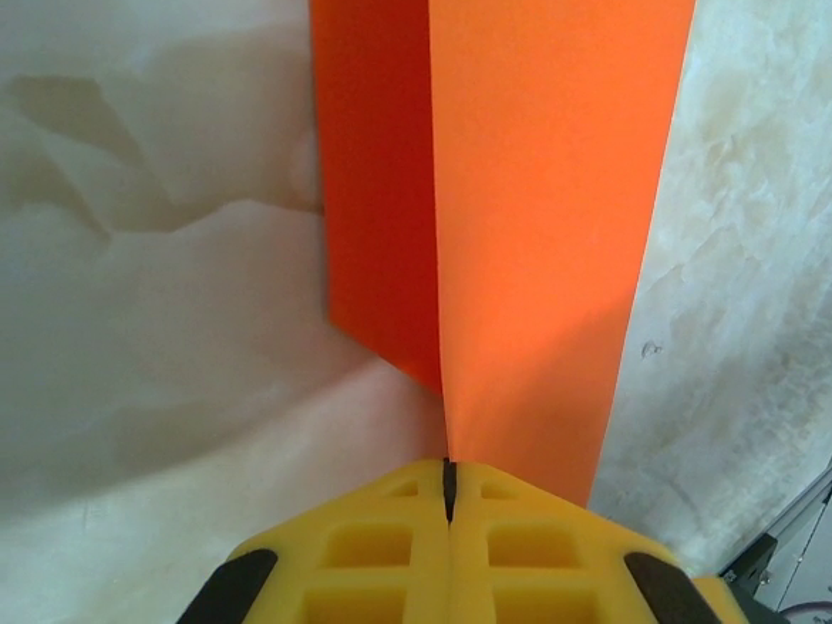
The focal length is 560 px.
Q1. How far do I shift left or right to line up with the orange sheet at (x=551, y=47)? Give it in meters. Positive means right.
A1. 0.018

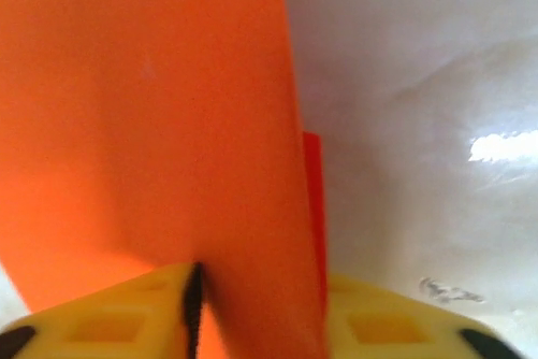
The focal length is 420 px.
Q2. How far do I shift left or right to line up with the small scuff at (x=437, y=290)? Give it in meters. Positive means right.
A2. 0.040

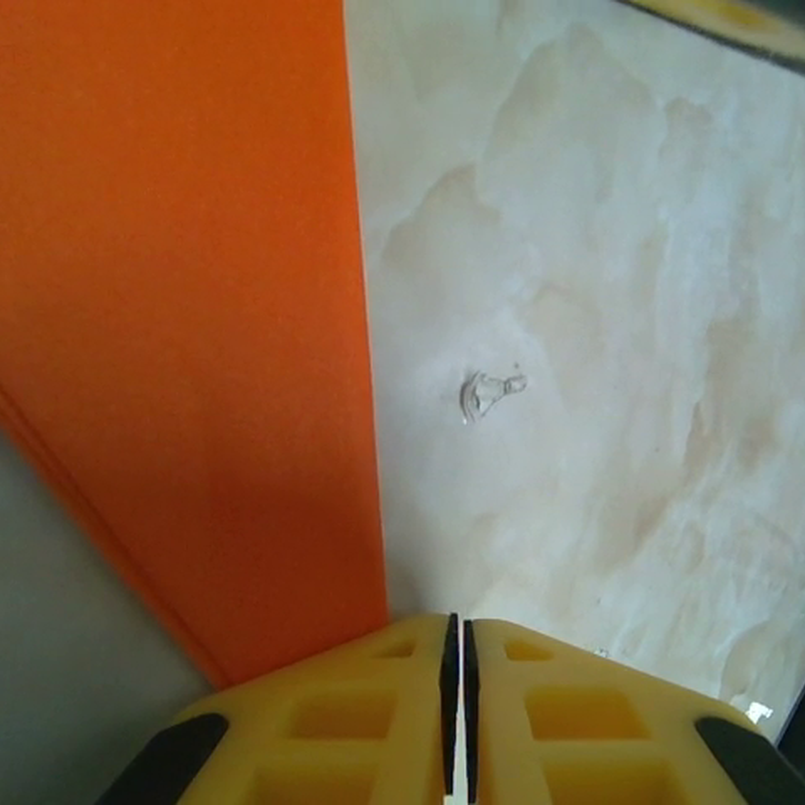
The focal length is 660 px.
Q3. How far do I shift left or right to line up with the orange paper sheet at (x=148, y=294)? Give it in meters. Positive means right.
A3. -0.028

